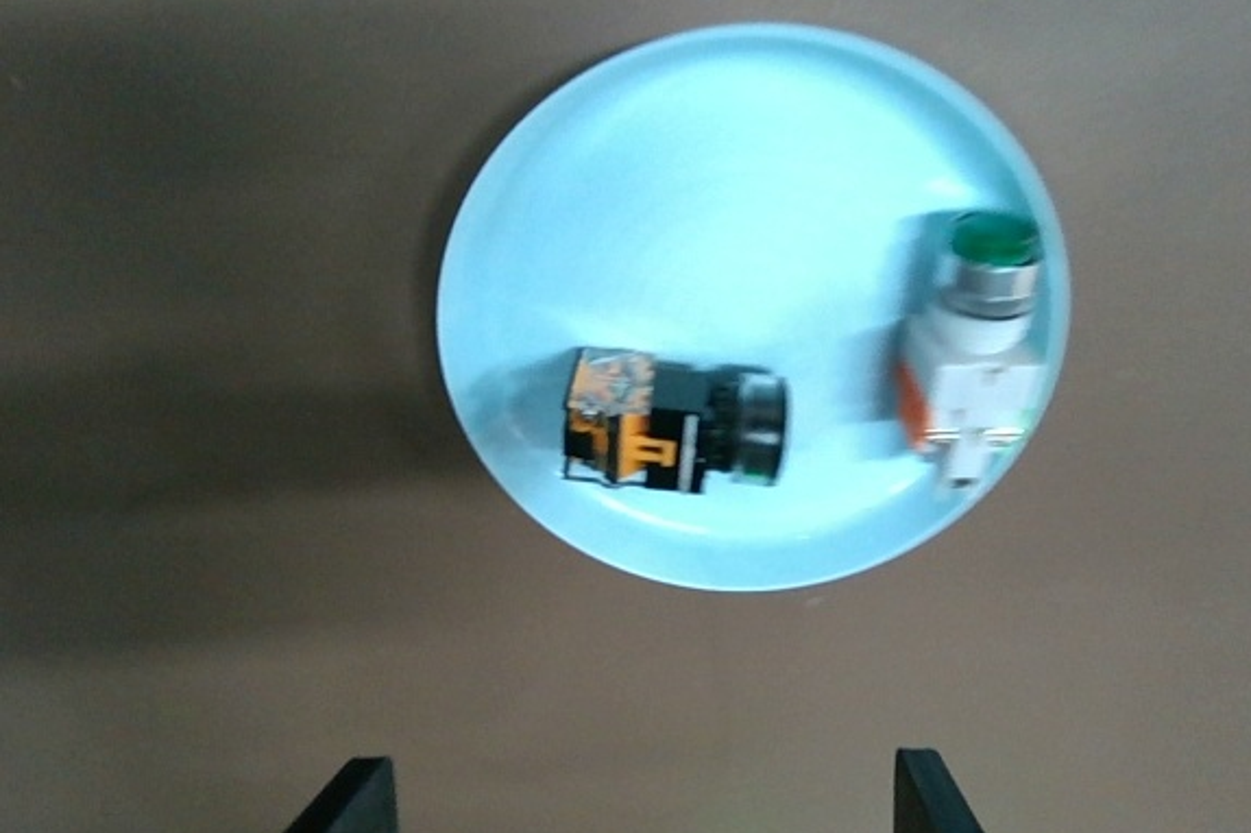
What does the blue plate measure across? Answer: About 18.4 cm across.
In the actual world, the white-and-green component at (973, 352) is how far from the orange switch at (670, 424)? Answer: Estimated: 8.8 cm.
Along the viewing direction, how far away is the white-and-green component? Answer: I'd say 23.7 cm.
